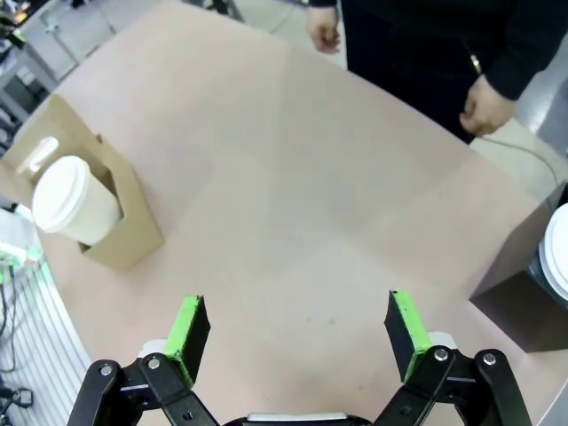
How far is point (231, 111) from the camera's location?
50.5cm

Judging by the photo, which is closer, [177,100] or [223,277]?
[223,277]

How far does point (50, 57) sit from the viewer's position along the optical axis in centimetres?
220.7

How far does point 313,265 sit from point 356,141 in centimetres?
18.6

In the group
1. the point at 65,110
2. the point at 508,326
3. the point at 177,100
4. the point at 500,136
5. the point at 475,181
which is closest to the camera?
the point at 508,326

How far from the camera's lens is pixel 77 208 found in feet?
0.97

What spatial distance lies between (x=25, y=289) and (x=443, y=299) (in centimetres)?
90.9

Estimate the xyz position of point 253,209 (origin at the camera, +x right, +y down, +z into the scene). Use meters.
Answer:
(-0.041, -0.015, 0.428)

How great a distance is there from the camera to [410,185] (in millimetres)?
399

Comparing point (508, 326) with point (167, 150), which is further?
point (167, 150)

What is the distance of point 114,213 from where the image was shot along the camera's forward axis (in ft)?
1.19

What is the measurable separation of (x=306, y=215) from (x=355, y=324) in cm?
14.8

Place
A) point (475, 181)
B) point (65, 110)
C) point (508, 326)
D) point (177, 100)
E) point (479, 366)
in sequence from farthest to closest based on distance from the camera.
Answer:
1. point (177, 100)
2. point (475, 181)
3. point (65, 110)
4. point (508, 326)
5. point (479, 366)

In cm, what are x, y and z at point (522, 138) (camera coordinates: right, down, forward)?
(116.8, -40.5, 124.6)

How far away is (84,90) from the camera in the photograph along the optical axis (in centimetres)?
64.5

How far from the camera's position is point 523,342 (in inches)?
10.96

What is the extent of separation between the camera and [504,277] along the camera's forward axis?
9.62 inches

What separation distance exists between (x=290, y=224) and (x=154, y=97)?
38.8cm

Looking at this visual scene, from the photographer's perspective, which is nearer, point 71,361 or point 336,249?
point 336,249

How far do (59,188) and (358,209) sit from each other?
14.07 inches

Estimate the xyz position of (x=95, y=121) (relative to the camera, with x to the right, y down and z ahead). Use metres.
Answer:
(-0.398, -0.210, 0.580)

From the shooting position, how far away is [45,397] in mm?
521

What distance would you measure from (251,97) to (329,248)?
0.943ft
